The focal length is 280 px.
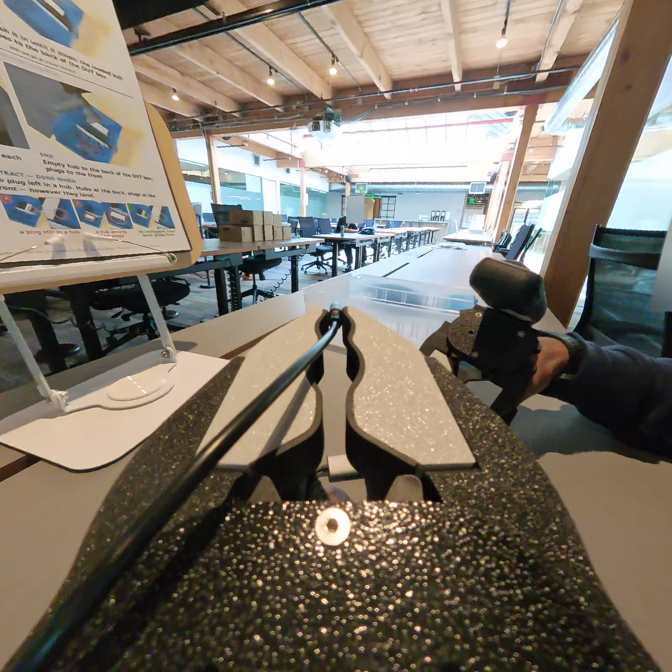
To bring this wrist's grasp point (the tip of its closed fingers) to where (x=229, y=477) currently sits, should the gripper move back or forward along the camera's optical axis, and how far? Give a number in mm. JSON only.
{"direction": "back", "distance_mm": 82}

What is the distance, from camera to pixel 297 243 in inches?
110.54

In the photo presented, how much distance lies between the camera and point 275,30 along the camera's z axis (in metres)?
4.046

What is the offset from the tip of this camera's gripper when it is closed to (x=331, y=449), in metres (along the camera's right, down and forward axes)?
(-0.004, 0.131, 0.152)

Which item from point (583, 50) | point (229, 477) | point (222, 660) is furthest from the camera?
point (583, 50)

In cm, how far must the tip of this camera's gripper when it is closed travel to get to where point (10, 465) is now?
35.1

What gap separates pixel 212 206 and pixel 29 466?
10.015 feet

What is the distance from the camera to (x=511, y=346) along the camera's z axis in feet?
0.810

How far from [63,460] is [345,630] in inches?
13.69

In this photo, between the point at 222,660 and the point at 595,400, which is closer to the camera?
the point at 222,660

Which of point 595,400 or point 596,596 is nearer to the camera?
point 596,596

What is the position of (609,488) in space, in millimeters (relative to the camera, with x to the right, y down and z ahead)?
(255, 143, 264)

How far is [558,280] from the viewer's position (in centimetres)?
148.6

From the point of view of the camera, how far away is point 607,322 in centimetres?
105.1

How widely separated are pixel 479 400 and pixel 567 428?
0.368m

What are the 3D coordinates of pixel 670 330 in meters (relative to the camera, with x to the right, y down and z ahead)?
(0.931, -0.014, 0.784)

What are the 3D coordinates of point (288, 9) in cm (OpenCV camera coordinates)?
(-49.8, -342.9, 296.2)

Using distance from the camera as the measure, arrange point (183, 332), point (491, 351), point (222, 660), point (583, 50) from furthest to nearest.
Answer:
1. point (583, 50)
2. point (183, 332)
3. point (491, 351)
4. point (222, 660)

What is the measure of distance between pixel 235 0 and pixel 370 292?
4.992m

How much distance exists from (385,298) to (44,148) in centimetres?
57.0

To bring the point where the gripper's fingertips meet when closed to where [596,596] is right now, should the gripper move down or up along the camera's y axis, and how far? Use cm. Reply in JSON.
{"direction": "down", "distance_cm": 5.3}

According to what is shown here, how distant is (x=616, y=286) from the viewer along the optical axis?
0.983m

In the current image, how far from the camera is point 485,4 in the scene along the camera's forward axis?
3.388 m

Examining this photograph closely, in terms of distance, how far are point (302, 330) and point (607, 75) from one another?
1952 mm

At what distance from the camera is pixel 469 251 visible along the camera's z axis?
2570mm

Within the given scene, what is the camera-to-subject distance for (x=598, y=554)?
210mm

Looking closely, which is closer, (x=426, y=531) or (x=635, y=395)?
(x=426, y=531)
